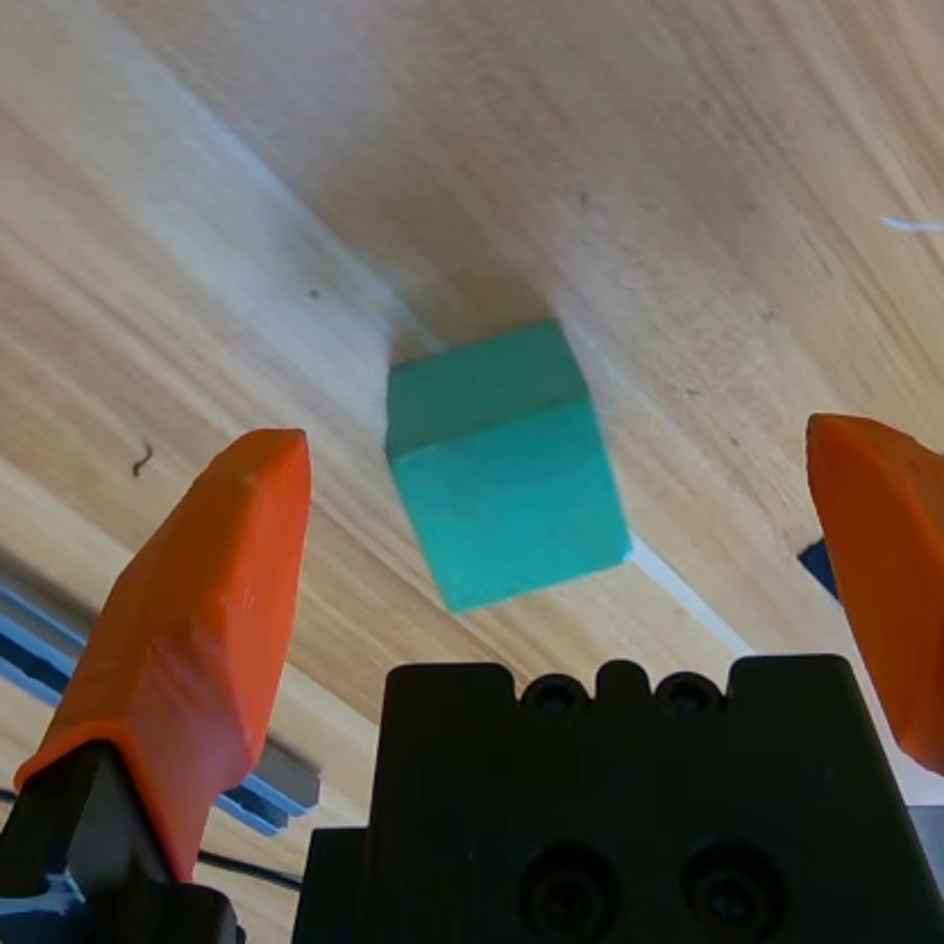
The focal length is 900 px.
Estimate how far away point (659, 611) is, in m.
0.242
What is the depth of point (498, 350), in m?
0.195
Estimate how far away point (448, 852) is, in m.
0.064
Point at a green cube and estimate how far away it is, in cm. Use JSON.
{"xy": [502, 461], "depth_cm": 16.9}
